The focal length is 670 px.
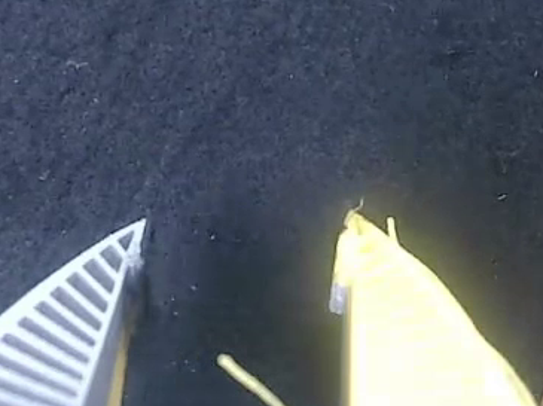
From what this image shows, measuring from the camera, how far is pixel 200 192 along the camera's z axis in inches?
6.66

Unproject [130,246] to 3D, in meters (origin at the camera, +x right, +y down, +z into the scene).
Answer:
(-0.026, 0.008, 0.125)

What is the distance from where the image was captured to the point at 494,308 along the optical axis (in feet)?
0.587

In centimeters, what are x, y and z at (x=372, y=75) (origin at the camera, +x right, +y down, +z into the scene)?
(2.7, -3.4, 17.9)

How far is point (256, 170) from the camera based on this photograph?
0.564ft

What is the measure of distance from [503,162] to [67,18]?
0.119 meters

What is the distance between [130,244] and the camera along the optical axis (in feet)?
0.412

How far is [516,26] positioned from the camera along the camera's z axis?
0.614 feet

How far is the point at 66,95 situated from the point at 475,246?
0.364ft

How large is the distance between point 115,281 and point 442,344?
0.053 metres

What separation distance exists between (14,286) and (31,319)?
6.2cm

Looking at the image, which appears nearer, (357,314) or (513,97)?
(357,314)

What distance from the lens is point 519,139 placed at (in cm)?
18.4

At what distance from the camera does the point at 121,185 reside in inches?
6.53

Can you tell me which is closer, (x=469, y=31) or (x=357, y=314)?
(x=357, y=314)

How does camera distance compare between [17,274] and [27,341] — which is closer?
[27,341]

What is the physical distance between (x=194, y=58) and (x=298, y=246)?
5.5cm

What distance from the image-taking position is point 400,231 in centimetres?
17.7

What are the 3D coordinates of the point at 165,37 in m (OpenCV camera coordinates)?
(-0.027, -0.042, 0.171)

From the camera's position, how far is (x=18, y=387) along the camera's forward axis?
9.0cm

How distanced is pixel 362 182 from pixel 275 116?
28 mm
